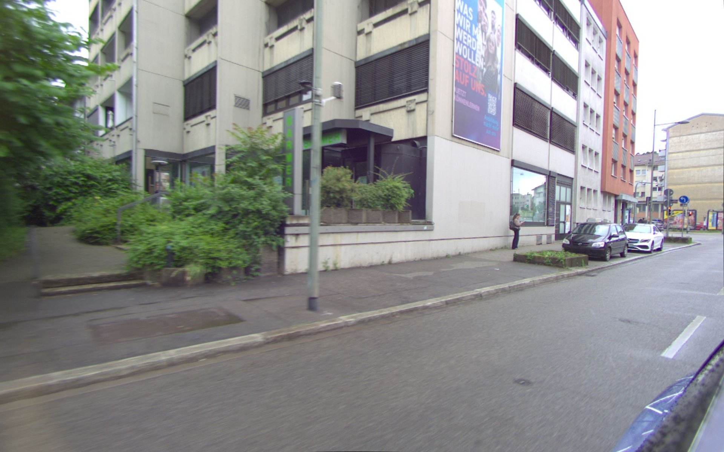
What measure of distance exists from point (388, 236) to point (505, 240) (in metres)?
8.29

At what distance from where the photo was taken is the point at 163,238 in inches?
282

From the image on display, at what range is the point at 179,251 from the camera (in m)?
7.15

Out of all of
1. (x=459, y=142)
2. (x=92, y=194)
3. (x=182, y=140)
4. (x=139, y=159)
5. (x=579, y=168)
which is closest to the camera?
(x=459, y=142)

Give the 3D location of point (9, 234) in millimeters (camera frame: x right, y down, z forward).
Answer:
(-9703, 354, 10449)

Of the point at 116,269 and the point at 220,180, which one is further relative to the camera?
the point at 220,180

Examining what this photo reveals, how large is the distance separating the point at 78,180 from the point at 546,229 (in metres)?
22.4

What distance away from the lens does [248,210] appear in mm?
8077

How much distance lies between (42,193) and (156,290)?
12.2m

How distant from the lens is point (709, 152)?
64646mm

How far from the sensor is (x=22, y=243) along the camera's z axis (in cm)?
969

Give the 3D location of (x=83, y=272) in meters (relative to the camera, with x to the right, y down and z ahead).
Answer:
(-4.96, 0.89, 6.80)

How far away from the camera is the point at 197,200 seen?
8.58 metres

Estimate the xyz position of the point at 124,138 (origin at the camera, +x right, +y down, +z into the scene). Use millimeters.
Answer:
(-11491, -3955, 18476)

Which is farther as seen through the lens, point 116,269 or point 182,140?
point 182,140

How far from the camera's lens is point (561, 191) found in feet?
74.3

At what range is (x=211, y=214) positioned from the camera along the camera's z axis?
29.7 ft

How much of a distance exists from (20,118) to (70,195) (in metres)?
11.0

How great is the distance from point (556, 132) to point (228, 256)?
20.5 metres

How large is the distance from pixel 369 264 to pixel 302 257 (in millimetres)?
2372

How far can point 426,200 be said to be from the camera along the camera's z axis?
13.0m

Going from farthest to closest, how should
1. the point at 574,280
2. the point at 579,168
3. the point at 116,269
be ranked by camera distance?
the point at 579,168 > the point at 574,280 > the point at 116,269

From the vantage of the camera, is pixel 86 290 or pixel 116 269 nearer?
pixel 86 290
